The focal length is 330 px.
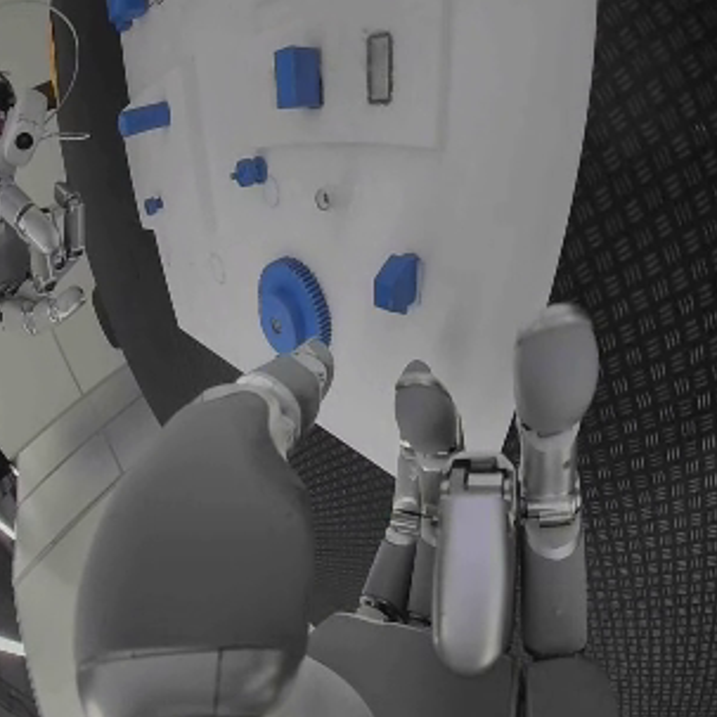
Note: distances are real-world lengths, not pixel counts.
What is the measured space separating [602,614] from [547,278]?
19.4 centimetres

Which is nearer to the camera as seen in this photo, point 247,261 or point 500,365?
point 500,365

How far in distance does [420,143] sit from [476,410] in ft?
0.346

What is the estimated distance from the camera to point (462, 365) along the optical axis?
15.7 centimetres

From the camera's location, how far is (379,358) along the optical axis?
0.620 ft

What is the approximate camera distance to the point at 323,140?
0.481 ft

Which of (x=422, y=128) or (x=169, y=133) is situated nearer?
(x=422, y=128)

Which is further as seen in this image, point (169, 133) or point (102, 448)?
point (102, 448)

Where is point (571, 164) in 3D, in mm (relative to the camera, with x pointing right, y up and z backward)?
(76, 59, -97)

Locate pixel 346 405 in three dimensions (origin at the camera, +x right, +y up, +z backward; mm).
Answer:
(-8, -26, -225)

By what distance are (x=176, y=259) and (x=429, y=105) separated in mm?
287

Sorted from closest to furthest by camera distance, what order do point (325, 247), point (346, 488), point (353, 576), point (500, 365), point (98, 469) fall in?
point (500, 365)
point (325, 247)
point (346, 488)
point (353, 576)
point (98, 469)

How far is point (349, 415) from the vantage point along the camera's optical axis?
0.746ft

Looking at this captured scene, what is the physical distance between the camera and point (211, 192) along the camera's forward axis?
0.222 meters

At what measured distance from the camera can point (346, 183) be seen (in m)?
0.156

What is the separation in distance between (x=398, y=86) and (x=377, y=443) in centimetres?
17.0

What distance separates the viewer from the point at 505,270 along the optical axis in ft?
0.416

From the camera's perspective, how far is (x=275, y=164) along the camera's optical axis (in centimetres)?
17.7

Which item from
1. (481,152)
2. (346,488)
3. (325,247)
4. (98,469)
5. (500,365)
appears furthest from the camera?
(98,469)

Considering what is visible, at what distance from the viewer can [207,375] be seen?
406mm

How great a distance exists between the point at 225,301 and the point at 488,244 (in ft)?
0.736

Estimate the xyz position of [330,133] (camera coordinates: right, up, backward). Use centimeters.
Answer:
(-1.3, 8.7, -14.4)

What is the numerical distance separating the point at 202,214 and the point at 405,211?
182 millimetres
